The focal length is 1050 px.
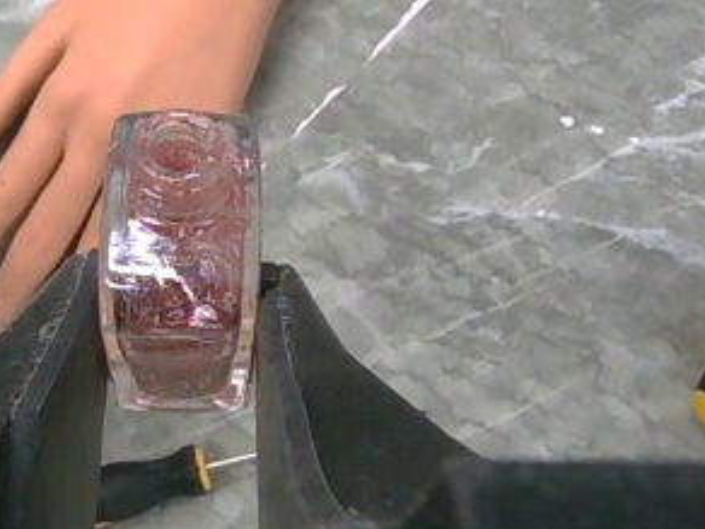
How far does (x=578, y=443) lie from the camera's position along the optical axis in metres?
0.366

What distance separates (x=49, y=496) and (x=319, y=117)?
30.5 centimetres

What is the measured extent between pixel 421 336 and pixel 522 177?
0.068 meters

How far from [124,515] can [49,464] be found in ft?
0.889

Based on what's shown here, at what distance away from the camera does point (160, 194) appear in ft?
0.440

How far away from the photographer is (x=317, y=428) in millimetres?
89

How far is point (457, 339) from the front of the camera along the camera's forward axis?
373mm

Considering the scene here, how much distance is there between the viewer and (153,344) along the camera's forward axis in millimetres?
134

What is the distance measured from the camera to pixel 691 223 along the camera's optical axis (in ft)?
1.241

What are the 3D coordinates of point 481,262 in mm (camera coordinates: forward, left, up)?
(377, -44, 2)

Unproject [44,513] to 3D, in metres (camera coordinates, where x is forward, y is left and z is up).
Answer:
(0.091, 0.027, -0.022)

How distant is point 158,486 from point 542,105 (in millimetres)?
190

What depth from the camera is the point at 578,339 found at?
1.221 feet

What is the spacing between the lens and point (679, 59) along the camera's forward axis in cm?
38.9

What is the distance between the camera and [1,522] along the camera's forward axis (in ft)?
0.244

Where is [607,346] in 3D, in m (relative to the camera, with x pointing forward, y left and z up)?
(0.371, -0.084, -0.027)
